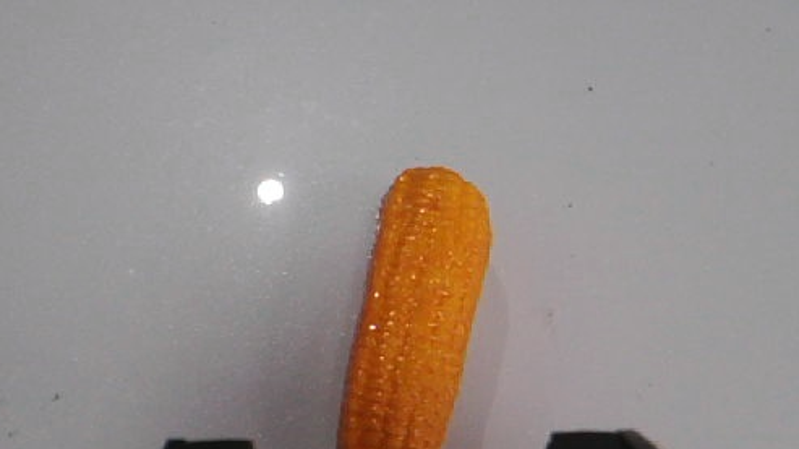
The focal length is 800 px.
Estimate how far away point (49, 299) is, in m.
0.337
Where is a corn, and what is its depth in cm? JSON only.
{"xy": [430, 258], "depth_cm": 29.1}
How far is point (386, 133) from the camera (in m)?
0.368
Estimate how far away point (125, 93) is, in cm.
38.2
